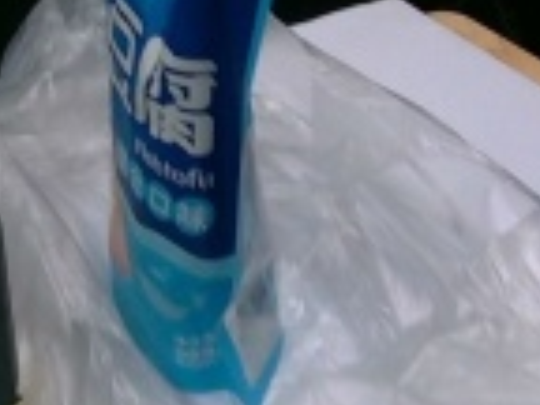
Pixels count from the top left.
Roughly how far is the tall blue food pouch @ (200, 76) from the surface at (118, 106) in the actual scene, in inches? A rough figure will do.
2 inches
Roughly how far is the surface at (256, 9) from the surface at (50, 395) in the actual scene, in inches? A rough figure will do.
6 inches
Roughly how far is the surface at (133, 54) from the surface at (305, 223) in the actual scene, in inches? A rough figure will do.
7 inches
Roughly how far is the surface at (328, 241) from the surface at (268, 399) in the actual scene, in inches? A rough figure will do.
4 inches
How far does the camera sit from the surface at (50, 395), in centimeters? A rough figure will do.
27 centimeters
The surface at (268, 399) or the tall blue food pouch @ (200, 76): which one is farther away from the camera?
the surface at (268, 399)
